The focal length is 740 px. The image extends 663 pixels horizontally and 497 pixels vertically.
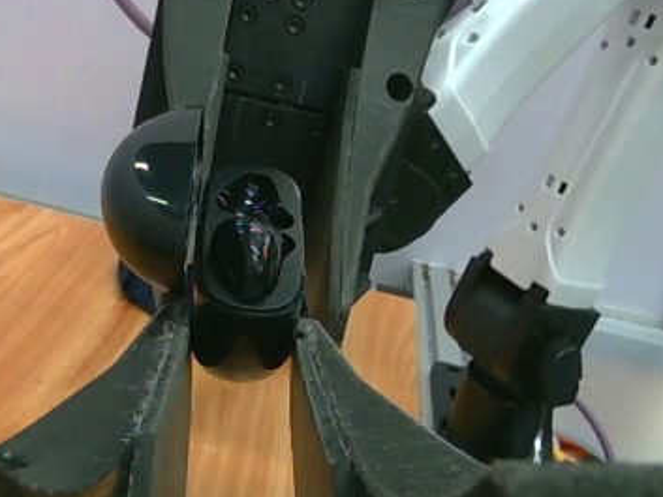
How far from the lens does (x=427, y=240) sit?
33.31 inches

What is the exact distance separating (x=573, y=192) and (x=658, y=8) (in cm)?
11.0

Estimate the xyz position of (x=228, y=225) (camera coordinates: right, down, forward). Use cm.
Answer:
(-1.9, -0.4, 13.4)

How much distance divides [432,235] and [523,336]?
1.239ft

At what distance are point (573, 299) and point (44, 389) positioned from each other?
1.183 feet

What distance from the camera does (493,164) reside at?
31.64 inches

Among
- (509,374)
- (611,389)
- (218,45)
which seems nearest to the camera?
(218,45)

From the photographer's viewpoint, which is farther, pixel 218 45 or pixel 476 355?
pixel 476 355

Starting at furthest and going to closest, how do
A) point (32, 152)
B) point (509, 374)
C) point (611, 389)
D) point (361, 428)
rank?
1. point (32, 152)
2. point (611, 389)
3. point (509, 374)
4. point (361, 428)

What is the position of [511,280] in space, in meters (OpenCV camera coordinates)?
(0.114, 0.020, 0.487)

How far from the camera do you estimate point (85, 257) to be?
678 mm

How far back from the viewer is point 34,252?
0.666 metres

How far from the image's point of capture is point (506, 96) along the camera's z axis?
367mm

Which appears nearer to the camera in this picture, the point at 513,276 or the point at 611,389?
the point at 513,276

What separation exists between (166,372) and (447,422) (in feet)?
1.569

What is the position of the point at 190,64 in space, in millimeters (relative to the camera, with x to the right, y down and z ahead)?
(-38, -49, 192)

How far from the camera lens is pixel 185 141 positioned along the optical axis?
13.9 cm

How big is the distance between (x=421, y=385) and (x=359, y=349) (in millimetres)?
63

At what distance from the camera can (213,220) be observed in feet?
0.449

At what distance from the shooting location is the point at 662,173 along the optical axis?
0.768 meters

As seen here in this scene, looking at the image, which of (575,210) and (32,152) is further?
(32,152)

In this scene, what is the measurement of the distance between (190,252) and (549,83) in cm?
69.5

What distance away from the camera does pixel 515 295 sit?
1.588 ft
